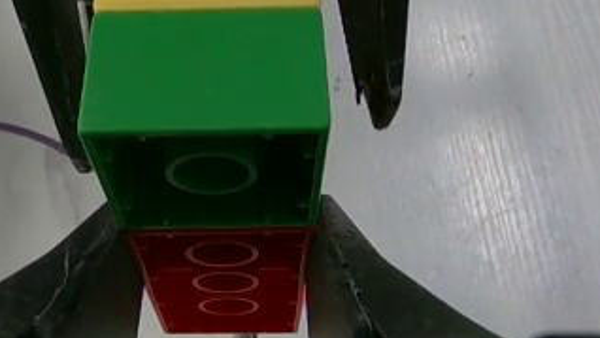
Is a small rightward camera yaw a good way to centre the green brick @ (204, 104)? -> No
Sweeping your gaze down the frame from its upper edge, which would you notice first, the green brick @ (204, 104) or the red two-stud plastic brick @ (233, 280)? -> The green brick
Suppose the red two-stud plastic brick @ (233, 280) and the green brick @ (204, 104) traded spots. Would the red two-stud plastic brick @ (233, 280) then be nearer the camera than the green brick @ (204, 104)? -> Yes
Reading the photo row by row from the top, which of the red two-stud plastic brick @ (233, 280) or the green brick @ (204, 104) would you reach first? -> The green brick
